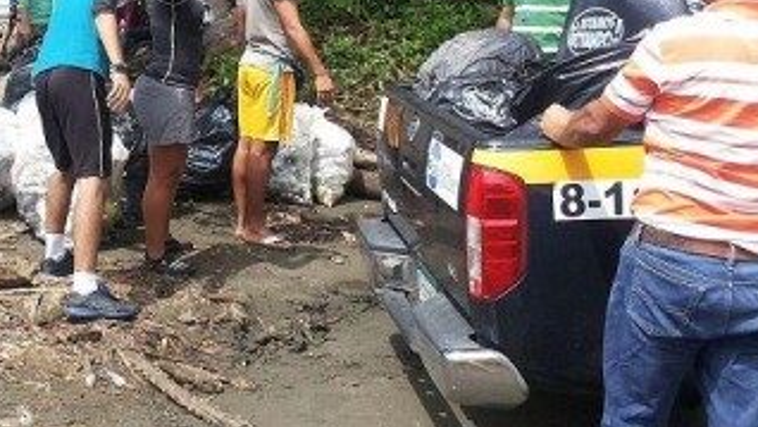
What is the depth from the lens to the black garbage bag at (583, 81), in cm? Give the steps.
Opposite edges: (518, 123), (639, 38)
True size parallel to the image plane ≈ 46.4 cm
Apparent size = √((639 - 518)² + (123 - 38)²) = 148 px
Focal length ≈ 1280 px
Distance = focal length · true size / apparent size = 1280 · 46.4 / 148 = 401.3 cm
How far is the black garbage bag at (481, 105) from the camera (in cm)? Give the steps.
Opposite edges: (452, 105), (515, 105)
True size parallel to the image plane ≈ 21.2 cm
Apparent size = 515 - 452 = 63 px
Distance = focal length · true size / apparent size = 1280 · 21.2 / 63 = 430.7 cm
